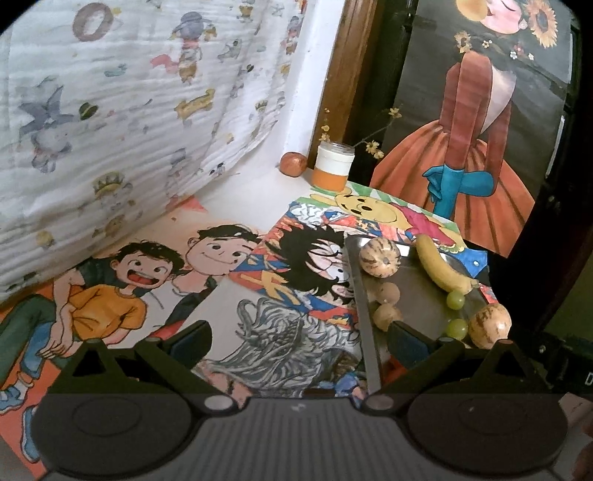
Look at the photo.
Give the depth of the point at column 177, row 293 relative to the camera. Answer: 23.9 cm.
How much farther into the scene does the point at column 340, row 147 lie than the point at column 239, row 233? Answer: 20.9 cm.
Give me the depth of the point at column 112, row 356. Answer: 7.1 cm.
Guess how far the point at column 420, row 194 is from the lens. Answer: 83.4 cm.
